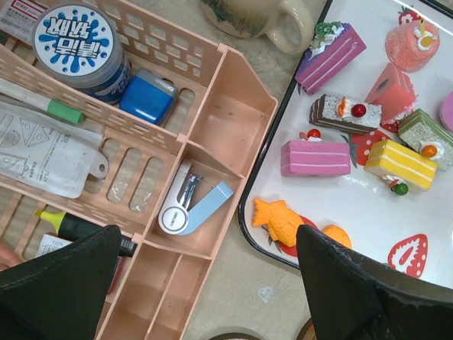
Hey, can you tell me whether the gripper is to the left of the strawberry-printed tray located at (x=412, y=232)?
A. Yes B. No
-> A
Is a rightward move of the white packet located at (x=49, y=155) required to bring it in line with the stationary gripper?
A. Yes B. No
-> A
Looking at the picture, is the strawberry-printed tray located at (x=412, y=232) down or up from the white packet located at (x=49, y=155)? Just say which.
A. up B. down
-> B
